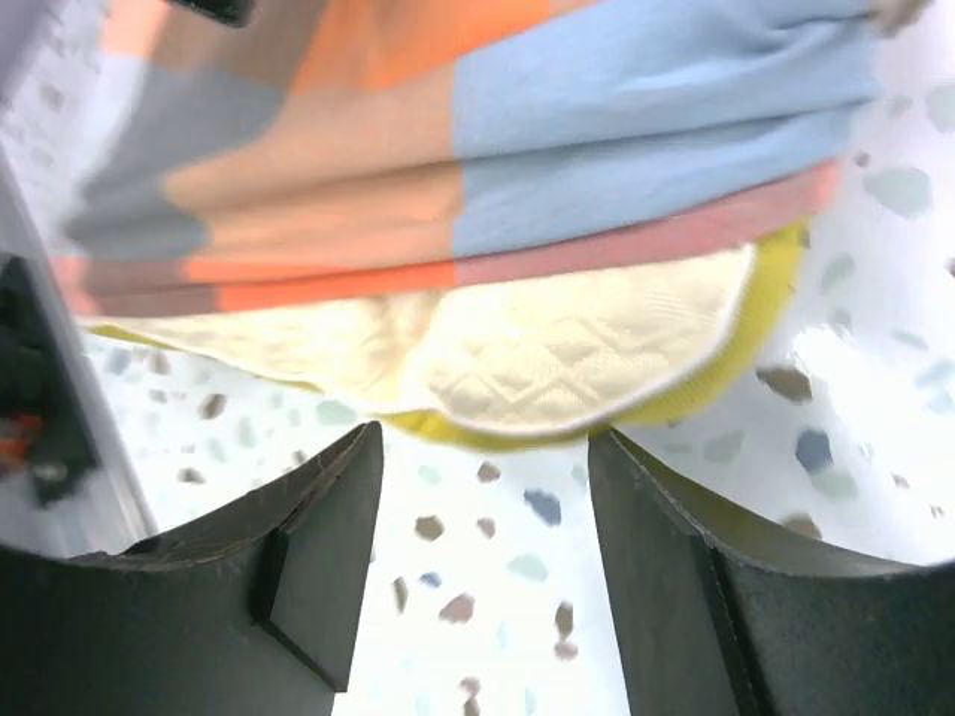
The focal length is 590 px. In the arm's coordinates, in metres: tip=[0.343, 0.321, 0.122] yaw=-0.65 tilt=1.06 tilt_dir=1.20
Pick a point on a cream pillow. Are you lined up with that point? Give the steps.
Cream pillow: pixel (552, 358)
Spot straight below the gripper: (491, 437)
Error right in the image: about 0.020 m
Error up in the image: about 0.019 m
Image right, in the arm's axes = (cos(yaw), sin(yaw)) = (cos(-0.65), sin(-0.65)) = (0.796, -0.605)
Image up, in the arm's axes = (-sin(yaw), cos(yaw)) = (0.605, 0.796)
Move = error right * image right + error up * image up = 0.020 * (0.796, -0.605) + 0.019 * (0.605, 0.796) = (0.027, 0.003) m
Goal = tip + move = (0.343, 0.321) + (0.027, 0.003) = (0.370, 0.324) m
Distance to move = sqrt(0.027^2 + 0.003^2) = 0.027 m
Lined up (within 0.02 m)? 0.027 >= 0.02, so no
